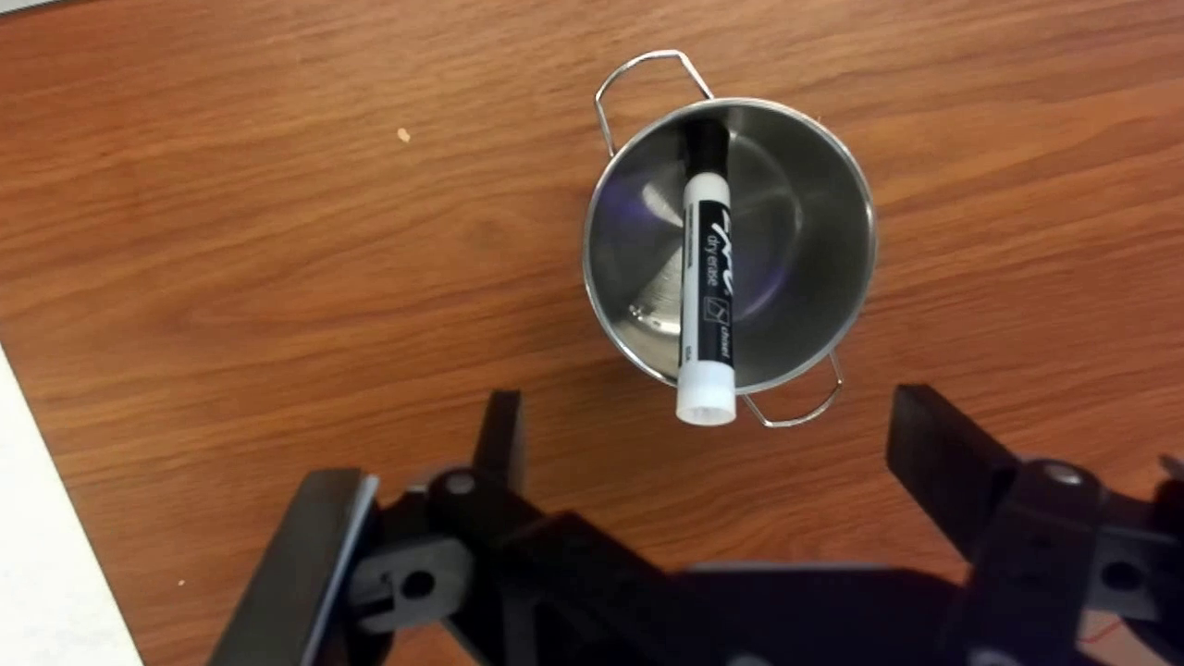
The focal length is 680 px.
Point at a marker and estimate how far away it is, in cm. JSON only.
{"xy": [705, 408], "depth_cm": 19.8}
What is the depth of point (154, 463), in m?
0.307
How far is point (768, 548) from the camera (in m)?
0.331
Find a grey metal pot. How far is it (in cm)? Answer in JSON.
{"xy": [803, 215], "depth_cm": 26.6}
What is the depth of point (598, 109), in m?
0.273
